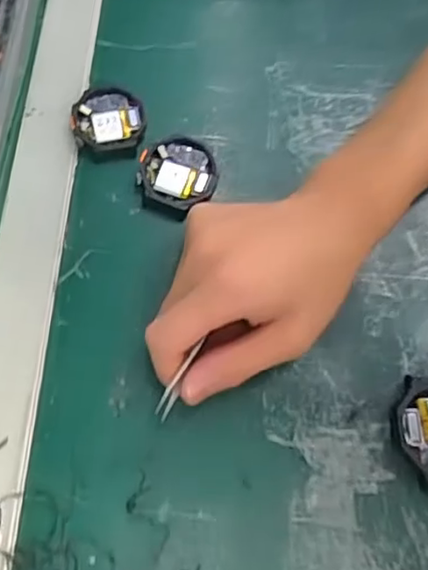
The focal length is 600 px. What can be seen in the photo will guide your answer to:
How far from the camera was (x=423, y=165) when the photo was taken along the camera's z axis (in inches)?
13.96

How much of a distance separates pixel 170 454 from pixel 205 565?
2.00 inches

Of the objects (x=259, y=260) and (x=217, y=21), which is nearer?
(x=259, y=260)

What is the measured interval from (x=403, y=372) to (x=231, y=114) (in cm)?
18.6

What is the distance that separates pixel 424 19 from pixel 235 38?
14.9 centimetres

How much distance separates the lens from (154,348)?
310 mm

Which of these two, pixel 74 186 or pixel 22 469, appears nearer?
pixel 22 469

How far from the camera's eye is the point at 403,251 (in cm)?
38.3

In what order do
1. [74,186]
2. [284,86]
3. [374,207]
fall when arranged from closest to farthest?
[374,207] → [74,186] → [284,86]

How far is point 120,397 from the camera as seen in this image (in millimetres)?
341

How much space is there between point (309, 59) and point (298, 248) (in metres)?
0.18

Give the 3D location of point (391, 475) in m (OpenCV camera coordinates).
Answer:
(0.087, 0.092, 0.346)

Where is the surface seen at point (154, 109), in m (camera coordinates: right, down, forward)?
(-0.039, -0.118, 0.389)

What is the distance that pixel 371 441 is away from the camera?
1.147 ft

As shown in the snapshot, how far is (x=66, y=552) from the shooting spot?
316 mm

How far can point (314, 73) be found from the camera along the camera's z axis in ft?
1.37

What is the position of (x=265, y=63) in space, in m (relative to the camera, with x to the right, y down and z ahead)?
(0.037, -0.157, 0.414)

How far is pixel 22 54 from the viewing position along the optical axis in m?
0.40

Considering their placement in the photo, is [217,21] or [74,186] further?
[217,21]

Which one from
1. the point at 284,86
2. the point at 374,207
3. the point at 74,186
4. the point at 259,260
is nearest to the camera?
the point at 259,260

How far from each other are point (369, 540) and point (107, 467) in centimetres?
13.3

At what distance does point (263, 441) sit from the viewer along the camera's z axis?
0.34m

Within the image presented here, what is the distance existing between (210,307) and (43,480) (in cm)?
12.7
